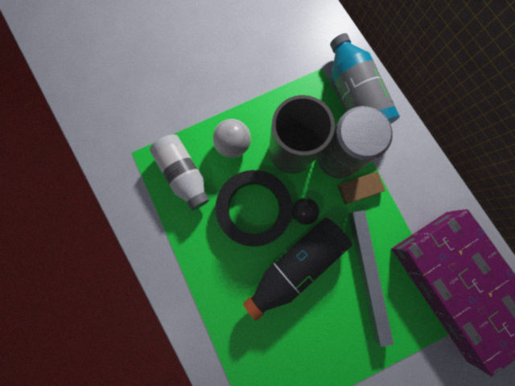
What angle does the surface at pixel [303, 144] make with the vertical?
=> roughly 90 deg
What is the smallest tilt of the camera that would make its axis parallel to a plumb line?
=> roughly 8 deg
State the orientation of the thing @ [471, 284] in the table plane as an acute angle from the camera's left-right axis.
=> roughly 58 deg
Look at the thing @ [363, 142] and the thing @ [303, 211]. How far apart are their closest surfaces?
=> roughly 5cm
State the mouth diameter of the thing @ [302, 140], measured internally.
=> roughly 7cm
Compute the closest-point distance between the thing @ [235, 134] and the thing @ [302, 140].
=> roughly 3cm
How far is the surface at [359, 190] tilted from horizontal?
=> roughly 0 deg
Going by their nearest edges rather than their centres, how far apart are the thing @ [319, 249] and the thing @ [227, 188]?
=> roughly 2cm
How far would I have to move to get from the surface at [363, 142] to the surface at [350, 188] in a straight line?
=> roughly 11cm
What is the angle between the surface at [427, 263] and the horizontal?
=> roughly 0 deg
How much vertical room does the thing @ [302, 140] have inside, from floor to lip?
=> roughly 11cm
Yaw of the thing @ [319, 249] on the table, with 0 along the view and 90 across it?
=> roughly 48 deg
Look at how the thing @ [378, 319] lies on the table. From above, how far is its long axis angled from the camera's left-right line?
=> roughly 81 deg
